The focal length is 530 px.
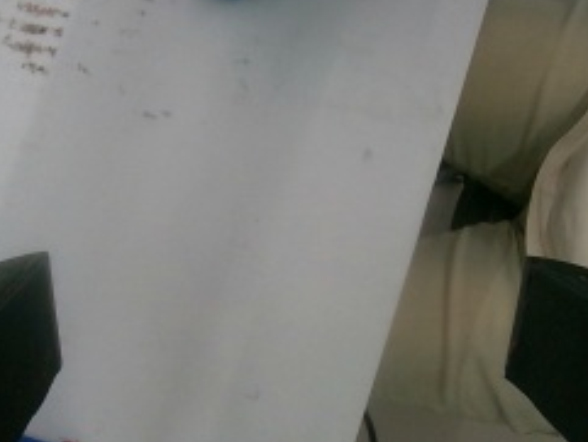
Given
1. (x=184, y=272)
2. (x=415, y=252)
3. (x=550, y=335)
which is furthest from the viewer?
(x=415, y=252)

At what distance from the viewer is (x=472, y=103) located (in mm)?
476

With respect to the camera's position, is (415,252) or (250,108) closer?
(250,108)

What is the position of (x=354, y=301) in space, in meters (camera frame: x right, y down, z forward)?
(0.033, 0.045, 0.299)

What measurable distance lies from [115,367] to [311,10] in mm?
229

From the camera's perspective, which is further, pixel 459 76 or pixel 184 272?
pixel 459 76

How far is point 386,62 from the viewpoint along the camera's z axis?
312 mm

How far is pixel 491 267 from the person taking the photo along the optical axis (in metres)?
0.445

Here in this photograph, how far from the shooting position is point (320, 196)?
30.2 cm

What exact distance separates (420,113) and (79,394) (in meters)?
0.248

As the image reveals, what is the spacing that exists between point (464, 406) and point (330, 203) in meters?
0.239

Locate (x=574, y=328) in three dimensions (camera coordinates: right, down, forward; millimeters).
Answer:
(42, 16, 84)

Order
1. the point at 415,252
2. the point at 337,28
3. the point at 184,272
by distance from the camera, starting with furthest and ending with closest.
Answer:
the point at 415,252 > the point at 337,28 > the point at 184,272

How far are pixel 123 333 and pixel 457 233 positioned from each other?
0.319m

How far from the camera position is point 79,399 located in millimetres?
277

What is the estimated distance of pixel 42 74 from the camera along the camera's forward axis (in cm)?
28.9

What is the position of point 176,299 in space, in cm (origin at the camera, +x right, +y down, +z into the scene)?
(-6.6, 4.3, 28.8)

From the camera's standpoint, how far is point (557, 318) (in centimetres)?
8.8

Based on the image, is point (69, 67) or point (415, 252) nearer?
point (69, 67)

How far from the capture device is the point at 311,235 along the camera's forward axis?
0.982ft

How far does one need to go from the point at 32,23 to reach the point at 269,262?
19.2cm

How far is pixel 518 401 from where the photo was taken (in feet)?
1.370

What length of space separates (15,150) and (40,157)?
15mm
